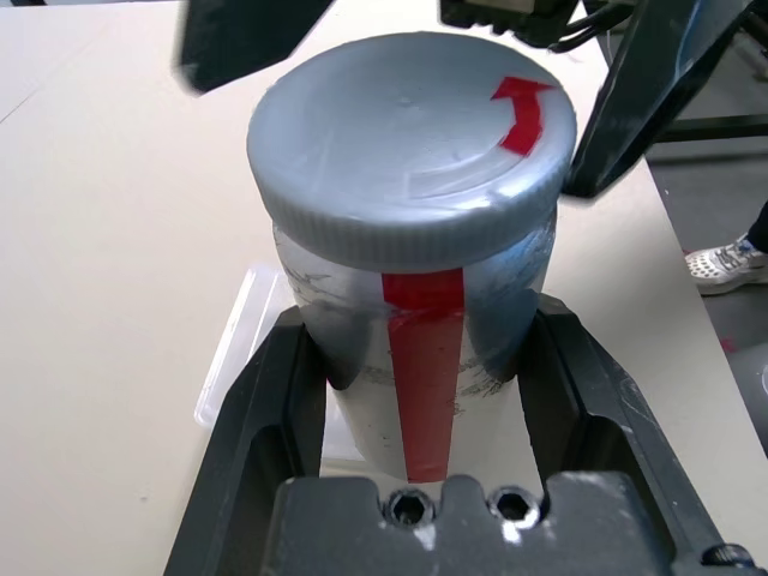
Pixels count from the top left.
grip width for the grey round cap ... 4.8 cm
